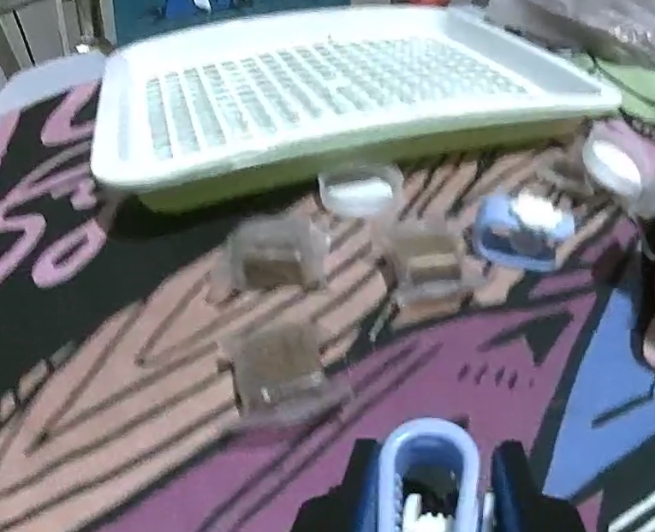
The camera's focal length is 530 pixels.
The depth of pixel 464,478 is 10.8cm.
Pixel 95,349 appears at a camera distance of 19.4cm.
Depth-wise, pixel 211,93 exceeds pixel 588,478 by 22.0cm.
